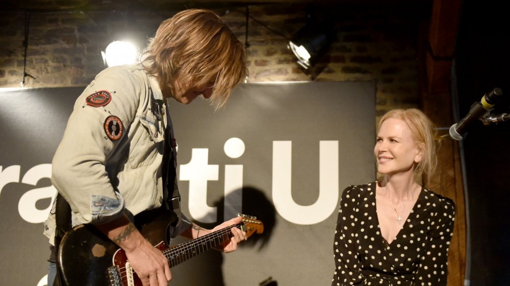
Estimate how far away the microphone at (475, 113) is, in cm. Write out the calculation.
Opposite edges: (449, 136), (509, 111)
Physical span parallel to the image plane ≈ 27.2 cm
Apparent span = sqrt((509 - 449)^2 + (136 - 111)^2) = 65 px
Focal length ≈ 440 px
Depth = focal length * physical span / apparent span = 440 * 27.2 / 65 = 184.1 cm
